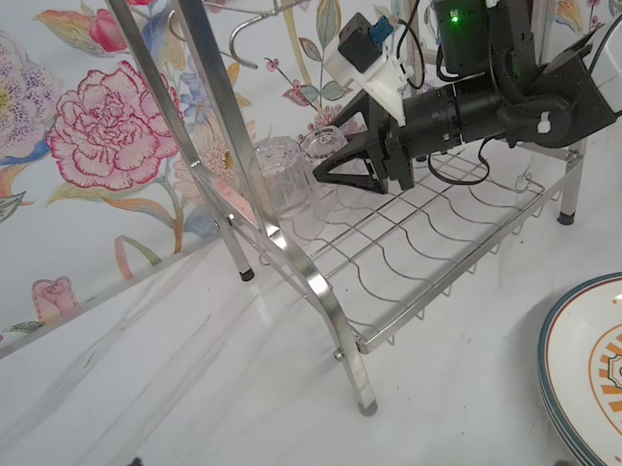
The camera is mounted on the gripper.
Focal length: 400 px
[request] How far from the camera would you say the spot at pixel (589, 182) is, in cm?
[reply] About 48.2 cm.
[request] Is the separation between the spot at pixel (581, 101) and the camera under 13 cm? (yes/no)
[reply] No.
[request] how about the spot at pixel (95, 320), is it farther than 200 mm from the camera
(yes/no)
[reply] Yes.
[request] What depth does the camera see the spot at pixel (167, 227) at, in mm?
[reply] About 597 mm.
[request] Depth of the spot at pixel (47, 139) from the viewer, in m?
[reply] About 0.494 m.
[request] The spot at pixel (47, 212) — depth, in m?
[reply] About 0.520 m.
